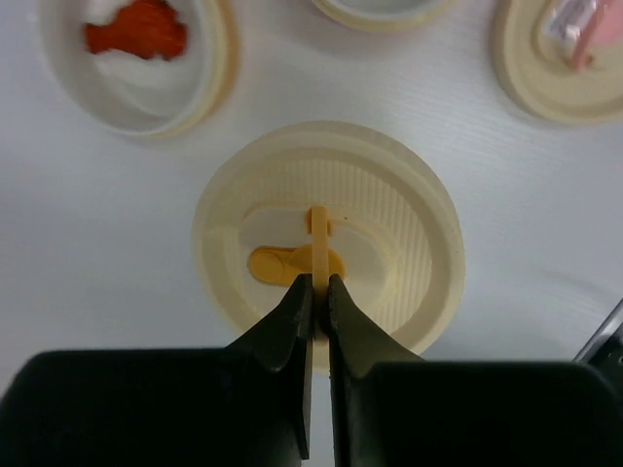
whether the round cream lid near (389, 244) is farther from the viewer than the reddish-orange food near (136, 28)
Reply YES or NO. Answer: NO
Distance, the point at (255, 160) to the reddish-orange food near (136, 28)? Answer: About 6.2 inches
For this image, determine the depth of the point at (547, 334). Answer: About 12.8 inches
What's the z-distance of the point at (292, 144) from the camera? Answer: About 5.6 inches
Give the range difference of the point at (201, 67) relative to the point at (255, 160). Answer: About 4.3 inches
